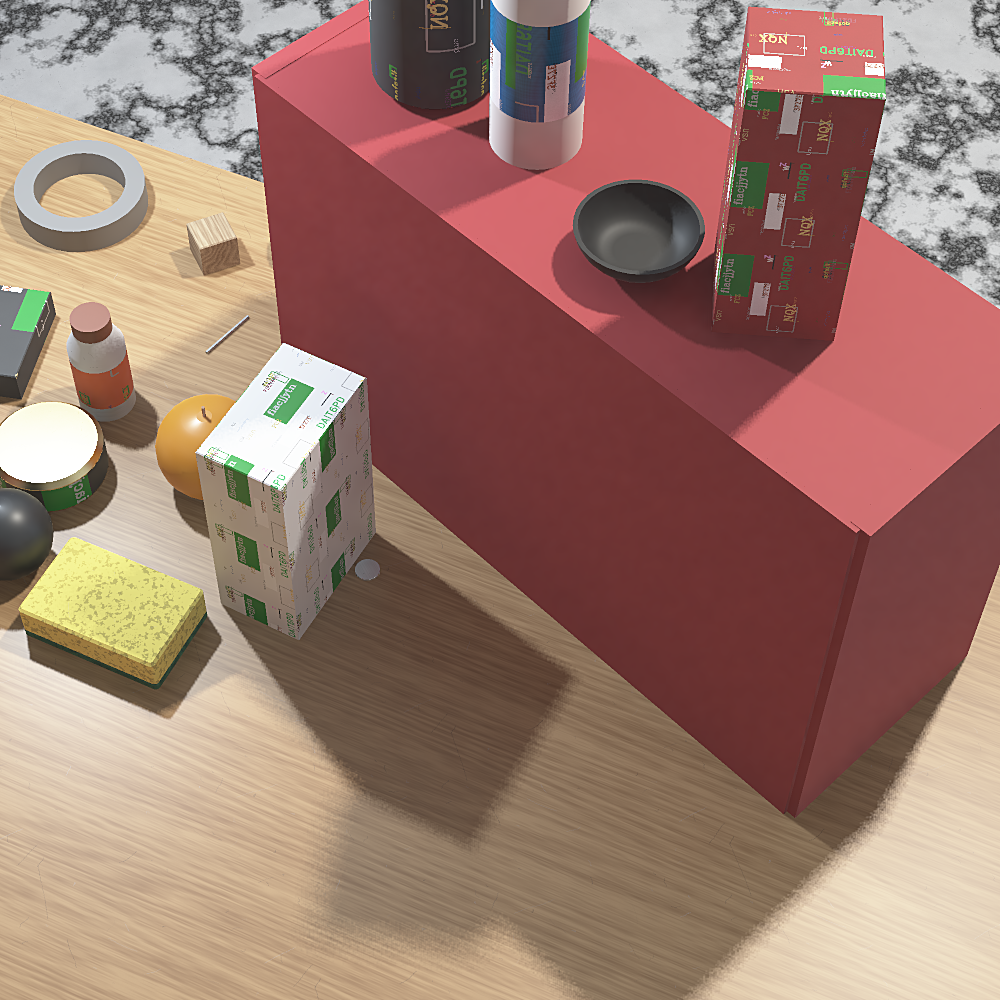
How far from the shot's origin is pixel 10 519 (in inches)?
57.15

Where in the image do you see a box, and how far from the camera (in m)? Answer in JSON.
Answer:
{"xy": [796, 170], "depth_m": 1.109}

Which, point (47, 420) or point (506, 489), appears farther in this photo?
point (47, 420)

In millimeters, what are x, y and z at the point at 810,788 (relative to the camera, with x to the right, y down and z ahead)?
(207, 193, 1371)

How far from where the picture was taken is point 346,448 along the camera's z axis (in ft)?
4.606

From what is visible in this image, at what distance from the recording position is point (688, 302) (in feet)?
4.046

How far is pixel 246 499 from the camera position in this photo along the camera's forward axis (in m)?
1.358

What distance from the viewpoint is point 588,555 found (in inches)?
54.57

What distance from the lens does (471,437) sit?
4.643 ft

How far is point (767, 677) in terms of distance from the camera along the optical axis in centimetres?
129.9

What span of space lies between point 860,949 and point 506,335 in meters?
0.459

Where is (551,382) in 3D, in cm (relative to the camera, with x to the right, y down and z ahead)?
(3.2, -7.4, 128.8)

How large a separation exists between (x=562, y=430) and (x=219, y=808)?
0.349m

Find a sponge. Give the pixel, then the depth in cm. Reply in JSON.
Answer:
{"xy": [114, 612], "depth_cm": 144.3}

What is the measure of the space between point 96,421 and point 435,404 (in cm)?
28.5

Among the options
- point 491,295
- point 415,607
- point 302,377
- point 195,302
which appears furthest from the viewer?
point 195,302

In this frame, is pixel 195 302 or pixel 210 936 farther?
pixel 195 302

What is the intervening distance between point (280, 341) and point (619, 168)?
430mm

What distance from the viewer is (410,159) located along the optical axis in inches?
51.33
